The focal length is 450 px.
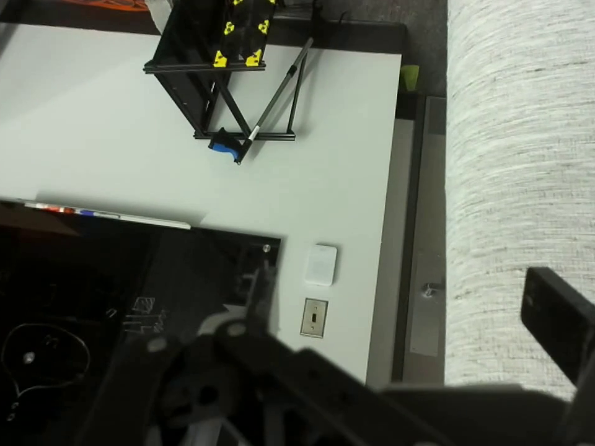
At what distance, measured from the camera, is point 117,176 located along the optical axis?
1.841 m

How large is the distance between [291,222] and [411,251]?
616mm

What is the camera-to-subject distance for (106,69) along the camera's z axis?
2092 millimetres

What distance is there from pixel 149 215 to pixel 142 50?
2.814ft

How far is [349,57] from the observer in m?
1.929

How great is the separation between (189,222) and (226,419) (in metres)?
1.631

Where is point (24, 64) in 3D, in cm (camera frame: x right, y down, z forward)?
(-128.9, -74.9, 219.4)

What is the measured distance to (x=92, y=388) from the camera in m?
1.517

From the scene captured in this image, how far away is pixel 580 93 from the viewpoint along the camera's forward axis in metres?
0.262

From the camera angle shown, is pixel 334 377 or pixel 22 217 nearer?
pixel 334 377

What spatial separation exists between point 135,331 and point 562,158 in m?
1.541

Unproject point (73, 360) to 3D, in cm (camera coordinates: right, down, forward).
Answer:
(-75.9, 46.8, 156.5)

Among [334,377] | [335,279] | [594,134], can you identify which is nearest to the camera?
[334,377]

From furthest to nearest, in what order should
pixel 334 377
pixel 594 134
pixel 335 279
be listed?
pixel 335 279 > pixel 594 134 > pixel 334 377

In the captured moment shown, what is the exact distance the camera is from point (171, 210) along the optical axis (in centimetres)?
173.5

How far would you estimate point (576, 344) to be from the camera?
0.126 metres

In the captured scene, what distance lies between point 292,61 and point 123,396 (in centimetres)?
201.4

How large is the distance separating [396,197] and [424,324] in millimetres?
578

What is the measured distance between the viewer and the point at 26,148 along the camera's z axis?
1.981 m

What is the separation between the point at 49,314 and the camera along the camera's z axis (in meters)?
1.657

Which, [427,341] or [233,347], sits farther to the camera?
[427,341]

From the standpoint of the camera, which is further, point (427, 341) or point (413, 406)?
point (427, 341)

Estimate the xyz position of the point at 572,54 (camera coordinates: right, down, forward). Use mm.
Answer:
(168, -103, 274)
